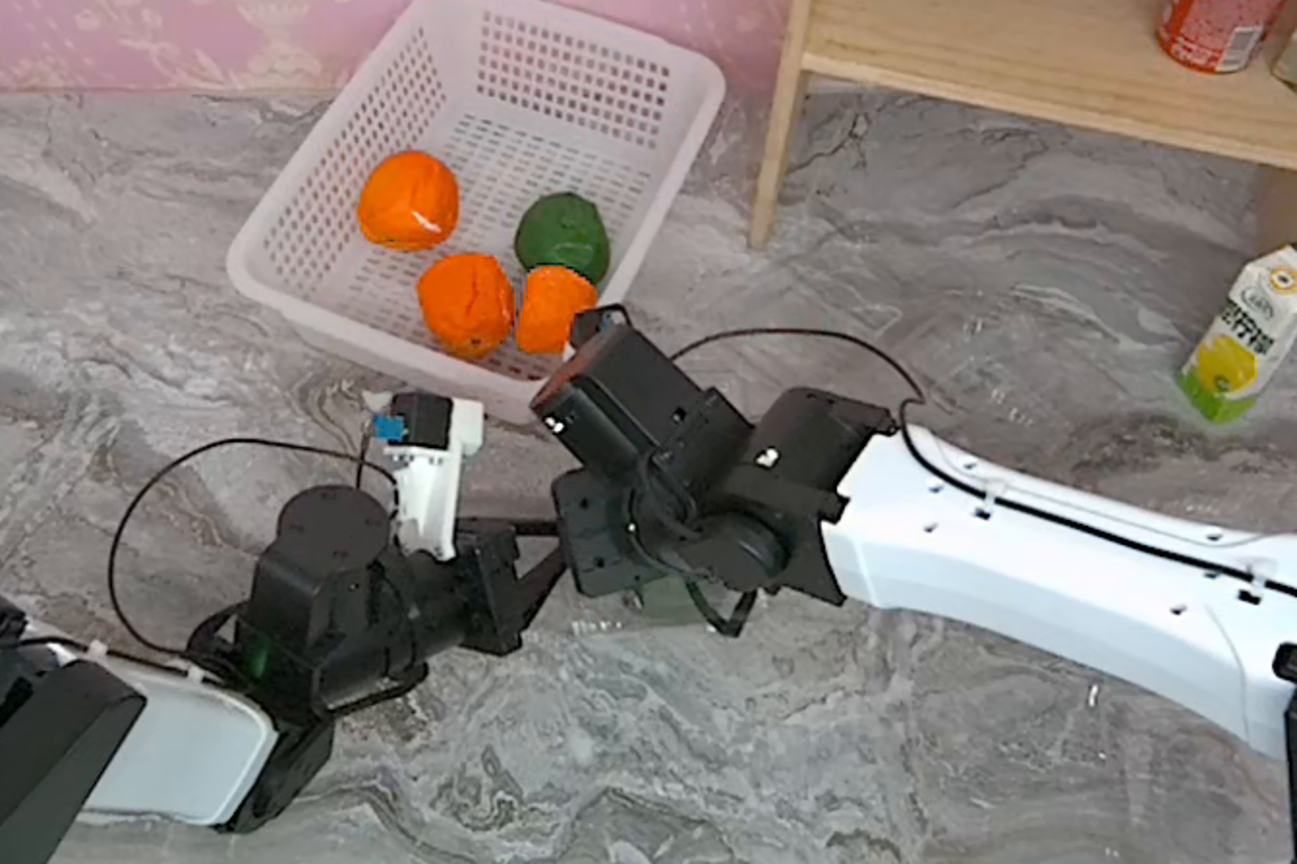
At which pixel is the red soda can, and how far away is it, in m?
(1222, 2), 0.898 m
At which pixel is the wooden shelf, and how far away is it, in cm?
(1238, 24), 90.4 cm
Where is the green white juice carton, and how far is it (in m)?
(1274, 300), 0.935 m
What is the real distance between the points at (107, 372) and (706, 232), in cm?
47.2
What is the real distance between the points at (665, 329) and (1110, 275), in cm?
35.3
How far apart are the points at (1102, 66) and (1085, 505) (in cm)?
50.3
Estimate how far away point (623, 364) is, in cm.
65.6
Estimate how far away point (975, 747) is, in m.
0.884
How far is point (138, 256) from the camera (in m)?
1.124
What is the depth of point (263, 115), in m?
1.224
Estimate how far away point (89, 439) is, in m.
1.023
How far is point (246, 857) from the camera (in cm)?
84.5
